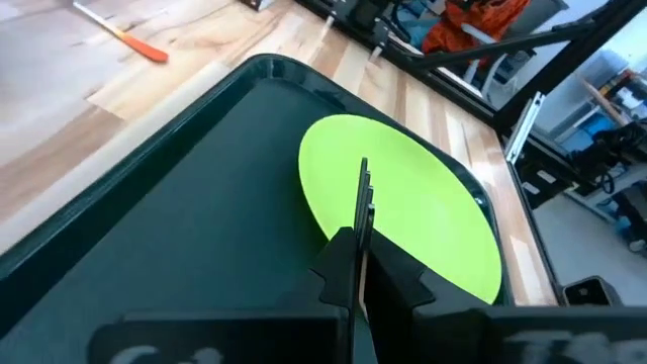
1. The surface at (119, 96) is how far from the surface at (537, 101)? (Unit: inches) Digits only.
27.4
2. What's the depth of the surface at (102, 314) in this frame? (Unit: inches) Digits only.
6.7
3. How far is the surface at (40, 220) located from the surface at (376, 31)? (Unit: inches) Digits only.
23.9
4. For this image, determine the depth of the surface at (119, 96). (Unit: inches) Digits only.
10.7
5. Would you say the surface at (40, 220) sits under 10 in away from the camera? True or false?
True.
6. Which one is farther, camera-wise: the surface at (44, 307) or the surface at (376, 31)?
surface at (376, 31)
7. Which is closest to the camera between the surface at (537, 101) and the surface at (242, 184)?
surface at (242, 184)
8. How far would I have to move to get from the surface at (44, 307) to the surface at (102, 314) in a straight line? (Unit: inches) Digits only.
1.0
